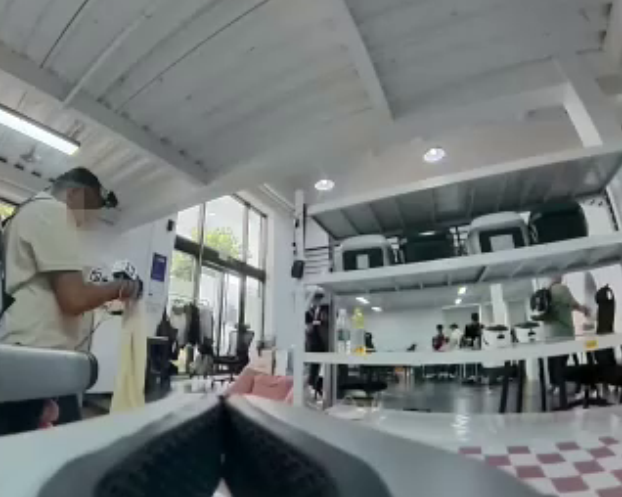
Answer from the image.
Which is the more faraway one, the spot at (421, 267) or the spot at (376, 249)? the spot at (376, 249)
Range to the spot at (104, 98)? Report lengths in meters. 1.99 m
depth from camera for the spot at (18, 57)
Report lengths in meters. 1.30 m
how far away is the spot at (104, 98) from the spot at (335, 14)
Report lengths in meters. 2.00 m
